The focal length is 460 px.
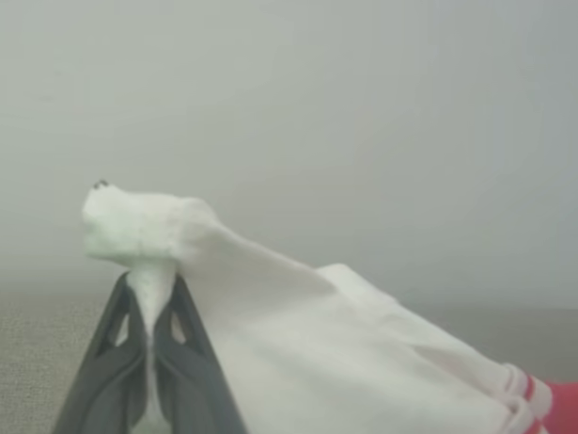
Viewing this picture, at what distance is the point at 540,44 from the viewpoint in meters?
0.610

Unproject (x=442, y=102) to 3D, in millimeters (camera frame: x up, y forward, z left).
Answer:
(133, 601, -171)

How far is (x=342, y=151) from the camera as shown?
58.7 cm

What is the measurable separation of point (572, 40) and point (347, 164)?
11.30 inches

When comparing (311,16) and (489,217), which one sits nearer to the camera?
(311,16)

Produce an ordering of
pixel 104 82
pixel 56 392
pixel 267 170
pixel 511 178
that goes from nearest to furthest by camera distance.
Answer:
pixel 56 392 < pixel 104 82 < pixel 267 170 < pixel 511 178

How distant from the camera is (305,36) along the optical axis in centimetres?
51.3

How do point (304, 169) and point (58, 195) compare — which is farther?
point (304, 169)

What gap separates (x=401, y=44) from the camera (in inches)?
21.79

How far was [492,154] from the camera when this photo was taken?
2.155 ft

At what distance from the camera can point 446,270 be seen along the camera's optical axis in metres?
0.725

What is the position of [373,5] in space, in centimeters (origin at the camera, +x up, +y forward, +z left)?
(21.9, 52.5, -8.3)

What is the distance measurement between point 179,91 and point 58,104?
13.0cm

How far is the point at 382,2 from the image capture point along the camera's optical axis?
526 millimetres

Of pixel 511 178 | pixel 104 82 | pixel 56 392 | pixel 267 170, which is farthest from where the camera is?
pixel 511 178

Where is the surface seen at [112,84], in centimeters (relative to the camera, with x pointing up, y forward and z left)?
(14.1, 46.5, 18.2)

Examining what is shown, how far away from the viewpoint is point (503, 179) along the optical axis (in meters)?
0.681

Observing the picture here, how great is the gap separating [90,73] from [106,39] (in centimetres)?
3.8

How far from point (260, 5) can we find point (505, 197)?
1.371 feet

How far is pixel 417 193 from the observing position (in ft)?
2.126

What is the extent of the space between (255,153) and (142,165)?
132 mm

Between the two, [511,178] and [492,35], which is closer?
[492,35]

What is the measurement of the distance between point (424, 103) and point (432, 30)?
7.8cm
